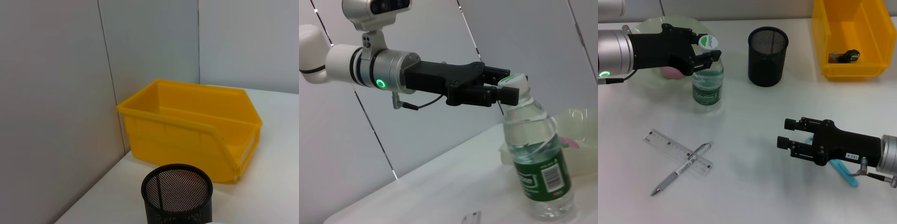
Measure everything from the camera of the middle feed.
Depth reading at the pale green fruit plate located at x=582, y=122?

56 centimetres

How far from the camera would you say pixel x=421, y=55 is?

85 centimetres

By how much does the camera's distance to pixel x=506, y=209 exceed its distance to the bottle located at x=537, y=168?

10 centimetres

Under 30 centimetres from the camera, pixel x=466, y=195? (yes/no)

No

